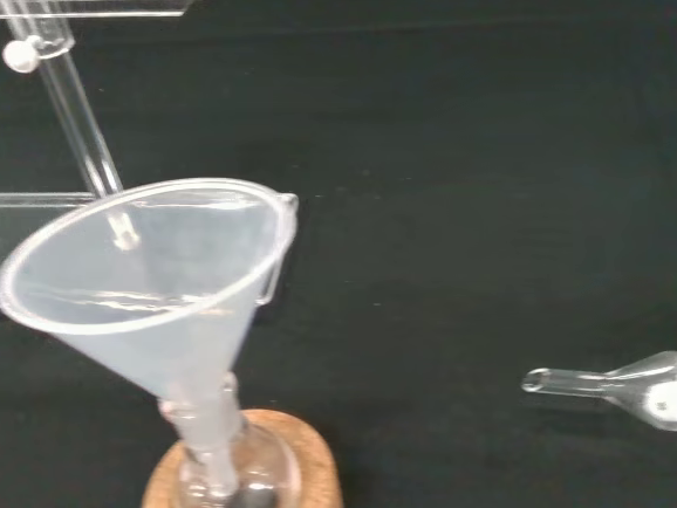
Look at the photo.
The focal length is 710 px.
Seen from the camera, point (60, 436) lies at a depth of 36cm.
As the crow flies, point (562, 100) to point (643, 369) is 26cm.
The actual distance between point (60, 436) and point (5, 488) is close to 3cm.
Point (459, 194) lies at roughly 46cm from the camera.
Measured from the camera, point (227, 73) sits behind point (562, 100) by 8cm.
